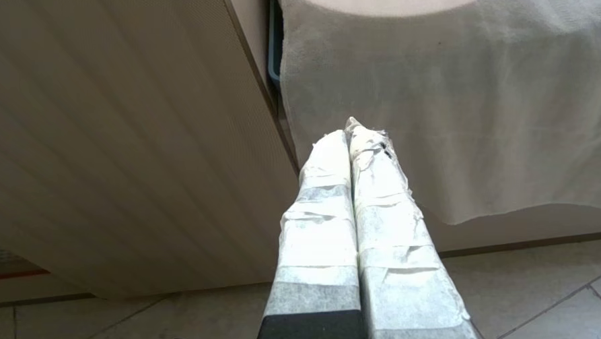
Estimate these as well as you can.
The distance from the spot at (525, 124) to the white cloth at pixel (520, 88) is five centimetres.
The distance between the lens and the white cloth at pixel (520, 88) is thirty-six centimetres.
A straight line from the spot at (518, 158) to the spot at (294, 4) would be twenty-seven centimetres long.
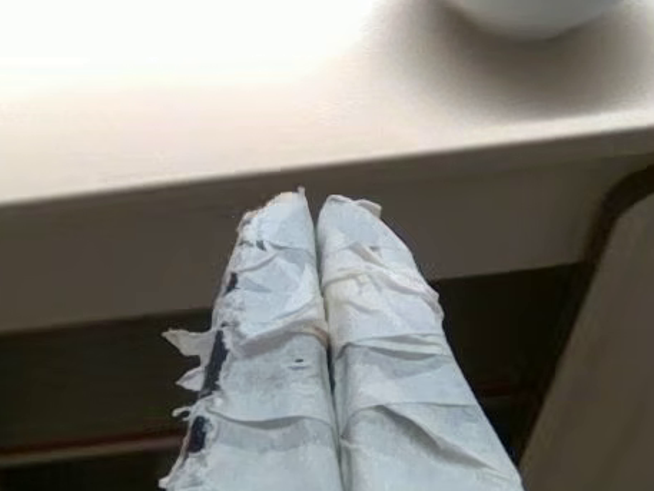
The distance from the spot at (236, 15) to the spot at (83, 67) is eight centimetres.
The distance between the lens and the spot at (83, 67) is forty-two centimetres.
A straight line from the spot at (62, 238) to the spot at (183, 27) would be twelve centimetres long.
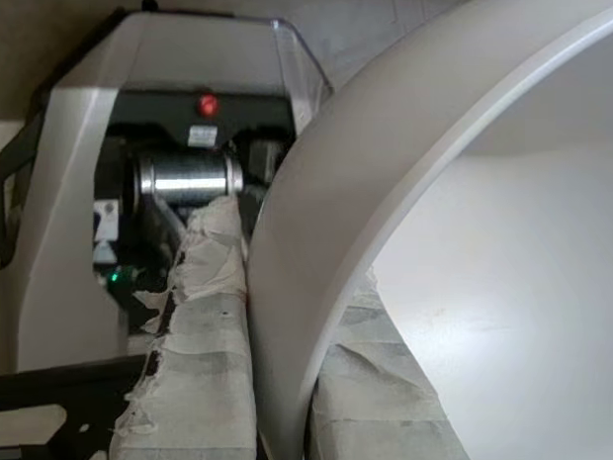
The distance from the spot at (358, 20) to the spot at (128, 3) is forty-four centimetres.
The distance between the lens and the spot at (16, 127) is one hundred one centimetres.
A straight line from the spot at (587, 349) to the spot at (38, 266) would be eighty-two centimetres long.
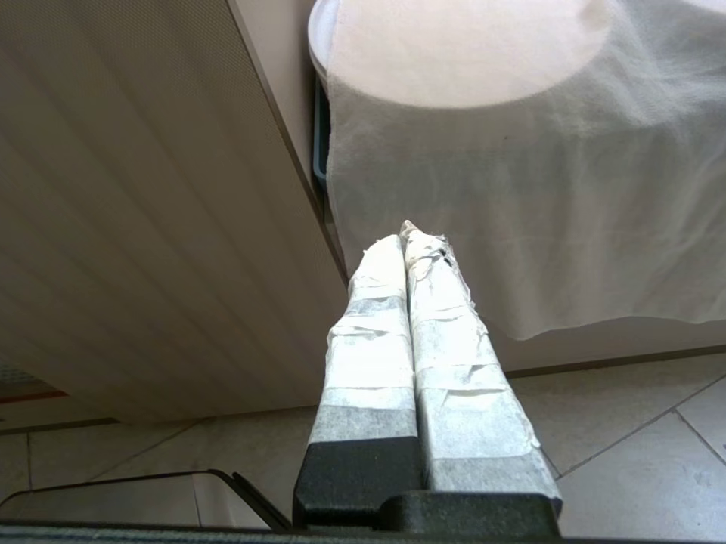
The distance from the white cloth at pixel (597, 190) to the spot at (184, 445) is sixty-eight centimetres.
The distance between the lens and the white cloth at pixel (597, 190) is thirty-seven centimetres.
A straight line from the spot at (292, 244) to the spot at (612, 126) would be twenty-five centimetres long.
